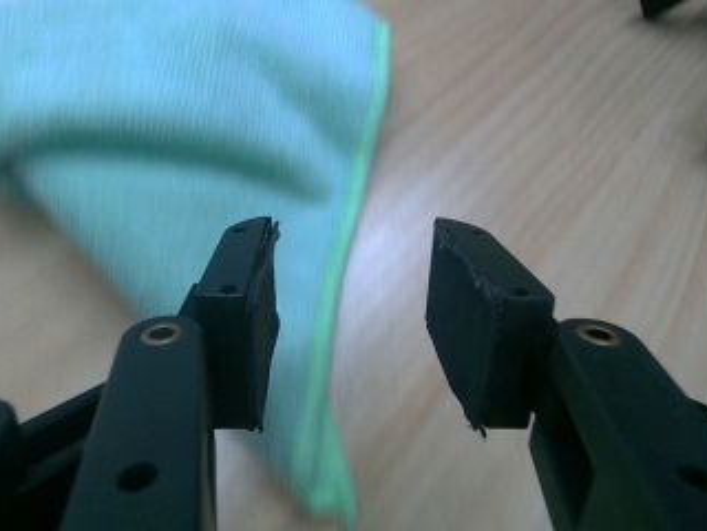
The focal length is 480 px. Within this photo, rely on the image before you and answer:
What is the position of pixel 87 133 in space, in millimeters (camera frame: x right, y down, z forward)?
(-91, -45, 157)

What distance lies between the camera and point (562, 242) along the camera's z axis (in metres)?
0.19

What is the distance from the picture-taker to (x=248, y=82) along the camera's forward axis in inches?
7.13

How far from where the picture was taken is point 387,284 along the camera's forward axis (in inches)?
6.60

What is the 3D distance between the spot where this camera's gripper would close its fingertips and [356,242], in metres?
0.06

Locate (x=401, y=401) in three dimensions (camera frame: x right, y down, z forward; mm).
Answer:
(14, 42, 148)

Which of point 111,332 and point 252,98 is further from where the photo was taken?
point 252,98

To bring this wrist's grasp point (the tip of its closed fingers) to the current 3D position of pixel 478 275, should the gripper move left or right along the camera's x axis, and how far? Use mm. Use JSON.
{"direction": "right", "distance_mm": 19}

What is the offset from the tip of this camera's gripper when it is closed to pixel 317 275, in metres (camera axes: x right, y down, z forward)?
(-0.015, 0.001, 0.054)

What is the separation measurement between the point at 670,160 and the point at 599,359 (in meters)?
0.19

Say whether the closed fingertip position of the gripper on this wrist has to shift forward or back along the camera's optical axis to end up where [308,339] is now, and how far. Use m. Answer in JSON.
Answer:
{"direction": "forward", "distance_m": 0.042}

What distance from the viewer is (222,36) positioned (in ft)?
0.60

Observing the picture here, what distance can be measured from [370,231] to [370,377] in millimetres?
55

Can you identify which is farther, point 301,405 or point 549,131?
point 549,131

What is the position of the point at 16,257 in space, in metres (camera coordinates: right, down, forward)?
(-0.114, -0.003, 0.154)

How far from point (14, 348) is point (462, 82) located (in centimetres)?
20.8

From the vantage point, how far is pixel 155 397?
5.9cm

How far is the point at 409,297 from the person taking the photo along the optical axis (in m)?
0.17

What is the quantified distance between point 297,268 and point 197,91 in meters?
0.07

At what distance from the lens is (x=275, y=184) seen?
6.98 inches

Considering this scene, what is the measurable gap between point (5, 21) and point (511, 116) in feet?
0.67

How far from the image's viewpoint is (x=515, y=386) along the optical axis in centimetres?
8.0

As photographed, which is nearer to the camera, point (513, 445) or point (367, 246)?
point (513, 445)

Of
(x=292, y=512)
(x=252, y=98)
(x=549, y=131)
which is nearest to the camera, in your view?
(x=292, y=512)

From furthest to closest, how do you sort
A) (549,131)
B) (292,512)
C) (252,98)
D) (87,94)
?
(549,131) → (252,98) → (87,94) → (292,512)

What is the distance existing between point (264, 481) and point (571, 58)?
0.781ft

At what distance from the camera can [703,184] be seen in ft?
0.69
